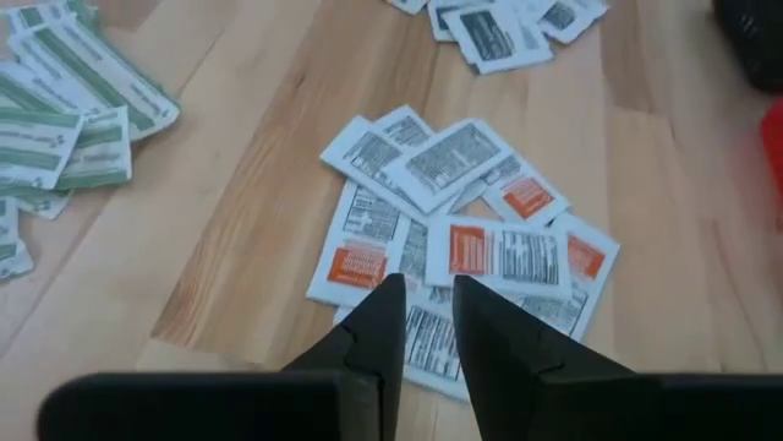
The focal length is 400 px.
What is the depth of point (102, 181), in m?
0.17
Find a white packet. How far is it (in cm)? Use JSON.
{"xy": [512, 255], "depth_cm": 17.0}
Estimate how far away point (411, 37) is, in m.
0.24
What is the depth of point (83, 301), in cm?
14.8
